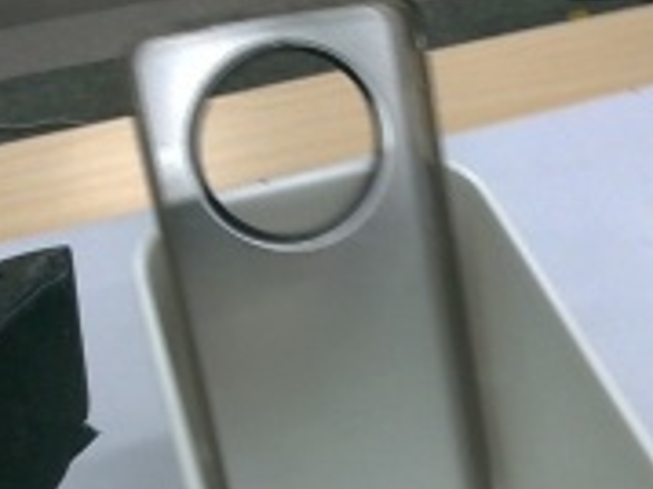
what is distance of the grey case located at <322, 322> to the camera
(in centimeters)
About 22.1 cm from the camera.

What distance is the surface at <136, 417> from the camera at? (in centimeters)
Close to 28.0 cm.

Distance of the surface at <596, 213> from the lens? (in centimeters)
About 34.5 cm.

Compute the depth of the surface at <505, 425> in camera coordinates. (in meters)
It's about 0.232 m away.

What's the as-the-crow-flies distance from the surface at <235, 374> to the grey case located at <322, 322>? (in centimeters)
They're about 2.8 cm apart.

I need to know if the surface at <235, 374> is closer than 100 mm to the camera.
No

